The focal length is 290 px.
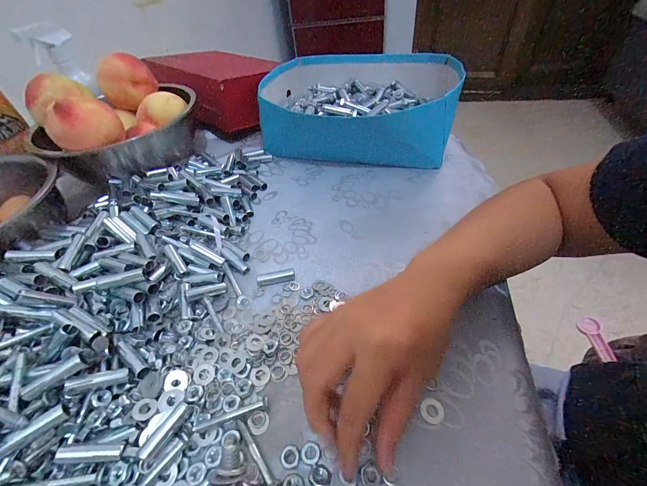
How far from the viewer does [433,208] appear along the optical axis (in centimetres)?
36.5

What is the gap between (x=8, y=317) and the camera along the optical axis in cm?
23.7

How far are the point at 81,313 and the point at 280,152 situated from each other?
0.33m

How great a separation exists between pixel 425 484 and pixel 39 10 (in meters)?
1.54

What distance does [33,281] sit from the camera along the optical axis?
0.26 m

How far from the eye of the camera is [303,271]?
31.5 cm

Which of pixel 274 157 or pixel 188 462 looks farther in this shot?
pixel 274 157

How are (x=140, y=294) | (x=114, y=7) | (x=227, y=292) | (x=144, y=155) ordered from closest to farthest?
(x=140, y=294) → (x=227, y=292) → (x=144, y=155) → (x=114, y=7)

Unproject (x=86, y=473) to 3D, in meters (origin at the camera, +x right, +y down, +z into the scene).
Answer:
(-0.162, 0.158, 0.202)

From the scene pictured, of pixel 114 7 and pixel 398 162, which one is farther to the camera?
pixel 114 7

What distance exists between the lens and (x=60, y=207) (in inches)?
14.38

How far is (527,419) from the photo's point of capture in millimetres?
208

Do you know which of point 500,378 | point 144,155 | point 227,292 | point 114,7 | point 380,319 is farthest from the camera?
point 114,7

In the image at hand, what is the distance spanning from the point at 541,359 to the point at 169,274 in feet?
3.88

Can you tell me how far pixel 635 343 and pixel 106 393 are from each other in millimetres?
762

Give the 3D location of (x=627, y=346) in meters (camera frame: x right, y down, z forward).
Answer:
(0.534, 0.182, 0.517)

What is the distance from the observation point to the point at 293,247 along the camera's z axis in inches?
13.51

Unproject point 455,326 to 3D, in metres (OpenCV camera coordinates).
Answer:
(0.114, 0.072, 0.253)

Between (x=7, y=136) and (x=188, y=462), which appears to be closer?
(x=188, y=462)

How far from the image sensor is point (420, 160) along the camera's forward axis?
0.42m

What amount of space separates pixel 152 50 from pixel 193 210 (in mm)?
1038

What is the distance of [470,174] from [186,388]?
41.8 cm

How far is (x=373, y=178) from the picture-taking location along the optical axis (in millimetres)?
423
